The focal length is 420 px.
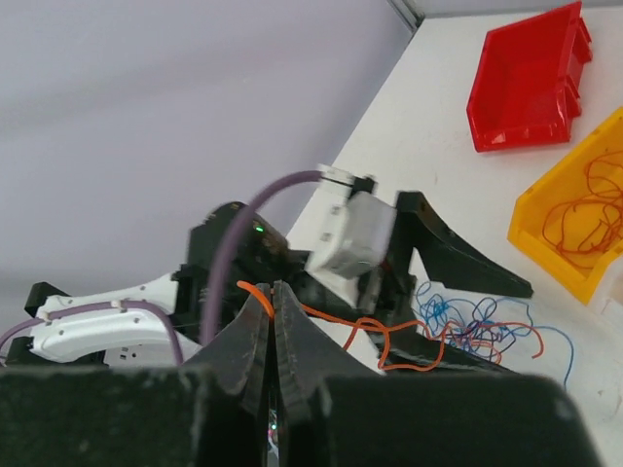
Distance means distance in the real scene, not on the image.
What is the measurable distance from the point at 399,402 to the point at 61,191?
0.801 m

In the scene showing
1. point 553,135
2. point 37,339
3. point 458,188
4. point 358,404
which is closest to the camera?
point 358,404

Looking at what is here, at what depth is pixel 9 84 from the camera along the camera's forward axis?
595mm

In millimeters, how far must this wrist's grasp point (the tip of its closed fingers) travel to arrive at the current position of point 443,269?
217

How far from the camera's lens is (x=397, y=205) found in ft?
1.008

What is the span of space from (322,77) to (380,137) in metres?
0.186

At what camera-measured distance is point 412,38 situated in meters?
0.956

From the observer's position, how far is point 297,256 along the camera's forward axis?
32.2 cm

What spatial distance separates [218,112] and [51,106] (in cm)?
28.7

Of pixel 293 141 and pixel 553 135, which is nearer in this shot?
pixel 553 135

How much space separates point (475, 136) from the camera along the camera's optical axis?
62.9cm

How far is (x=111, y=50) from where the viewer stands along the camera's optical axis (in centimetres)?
65.3

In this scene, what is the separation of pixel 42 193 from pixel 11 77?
188 mm

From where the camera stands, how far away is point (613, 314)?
1.438ft

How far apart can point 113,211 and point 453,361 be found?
2.195ft

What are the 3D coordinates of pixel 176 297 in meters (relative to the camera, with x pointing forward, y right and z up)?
(0.371, -0.124, -0.057)

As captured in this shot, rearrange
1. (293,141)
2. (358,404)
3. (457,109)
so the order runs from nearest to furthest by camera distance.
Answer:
(358,404)
(457,109)
(293,141)

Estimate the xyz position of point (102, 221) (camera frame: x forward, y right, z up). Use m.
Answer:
(0.750, -0.394, 0.024)

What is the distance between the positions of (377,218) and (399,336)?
0.094 metres

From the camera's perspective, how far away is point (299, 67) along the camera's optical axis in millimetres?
849

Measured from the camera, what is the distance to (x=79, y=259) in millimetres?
756

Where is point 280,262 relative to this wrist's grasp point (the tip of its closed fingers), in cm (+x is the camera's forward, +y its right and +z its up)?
(15.9, -0.8, -0.3)

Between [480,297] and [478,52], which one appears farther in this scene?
[478,52]

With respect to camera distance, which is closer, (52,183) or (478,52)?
(52,183)

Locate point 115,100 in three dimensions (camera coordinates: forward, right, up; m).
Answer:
(0.684, -0.337, 0.228)

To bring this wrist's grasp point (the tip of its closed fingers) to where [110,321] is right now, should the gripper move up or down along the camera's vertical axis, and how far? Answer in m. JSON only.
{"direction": "down", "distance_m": 0.065}

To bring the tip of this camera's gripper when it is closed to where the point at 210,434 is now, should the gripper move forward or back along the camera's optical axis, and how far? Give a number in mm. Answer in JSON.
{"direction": "back", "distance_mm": 115}
